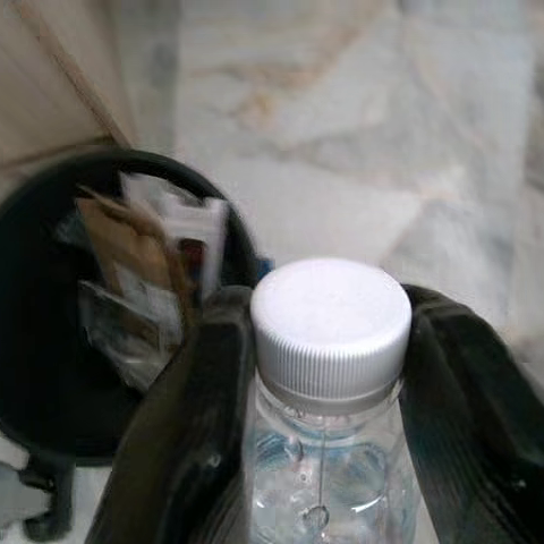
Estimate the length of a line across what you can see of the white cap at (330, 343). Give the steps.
Physical size ≈ 3.1 cm
Edge pixels: (330, 258), (330, 414)
Apparent size = 414 - 258 = 156 px
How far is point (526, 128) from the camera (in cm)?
74.6
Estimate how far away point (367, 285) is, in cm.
8.9
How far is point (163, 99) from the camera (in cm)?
80.0
